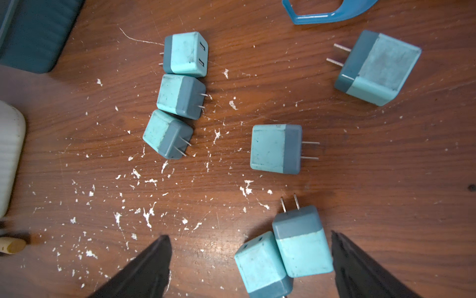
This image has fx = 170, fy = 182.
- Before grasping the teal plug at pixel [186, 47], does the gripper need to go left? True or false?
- True
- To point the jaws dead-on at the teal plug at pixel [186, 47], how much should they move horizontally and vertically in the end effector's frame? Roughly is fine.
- Left by 0.07 metres, up by 0.10 metres
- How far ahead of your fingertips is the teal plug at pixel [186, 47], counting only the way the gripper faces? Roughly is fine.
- 0.16 metres
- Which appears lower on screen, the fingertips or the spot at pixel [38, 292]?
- The spot at pixel [38, 292]
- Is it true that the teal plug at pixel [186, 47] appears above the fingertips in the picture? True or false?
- True
